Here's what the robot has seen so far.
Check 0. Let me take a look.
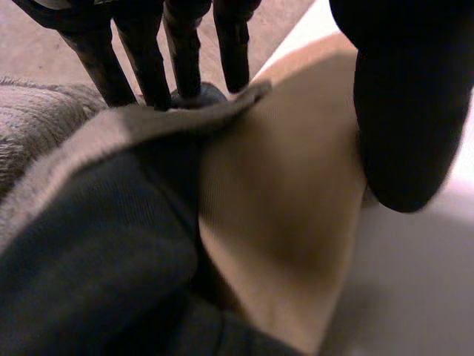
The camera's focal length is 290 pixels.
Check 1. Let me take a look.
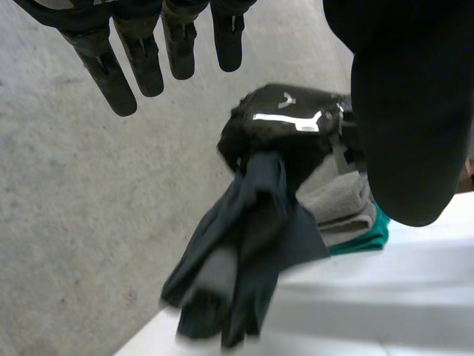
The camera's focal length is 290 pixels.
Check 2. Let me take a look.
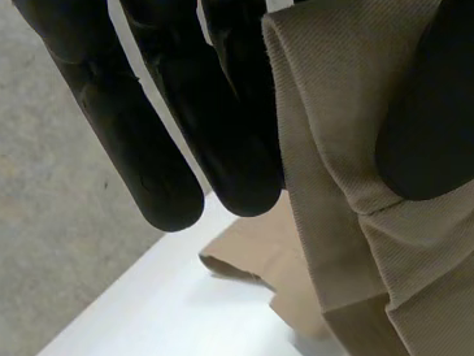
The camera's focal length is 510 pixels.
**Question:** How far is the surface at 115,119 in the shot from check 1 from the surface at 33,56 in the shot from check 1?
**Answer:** Roughly 20.0 cm in a straight line.

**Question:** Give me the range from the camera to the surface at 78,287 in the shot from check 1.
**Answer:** Estimated at 57.0 cm.

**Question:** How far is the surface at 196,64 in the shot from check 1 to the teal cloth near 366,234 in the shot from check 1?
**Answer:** 75.3 cm or so.

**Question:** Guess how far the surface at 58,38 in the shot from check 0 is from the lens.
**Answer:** Roughly 43.0 cm from the viewpoint.

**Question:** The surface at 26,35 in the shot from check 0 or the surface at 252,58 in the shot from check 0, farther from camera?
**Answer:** The surface at 252,58 in the shot from check 0 is further away.

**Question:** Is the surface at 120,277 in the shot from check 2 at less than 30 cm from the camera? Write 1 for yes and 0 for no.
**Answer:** 0

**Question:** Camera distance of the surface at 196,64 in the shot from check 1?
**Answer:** 96.9 cm.

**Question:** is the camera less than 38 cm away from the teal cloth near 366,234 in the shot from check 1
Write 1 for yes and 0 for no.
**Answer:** 0

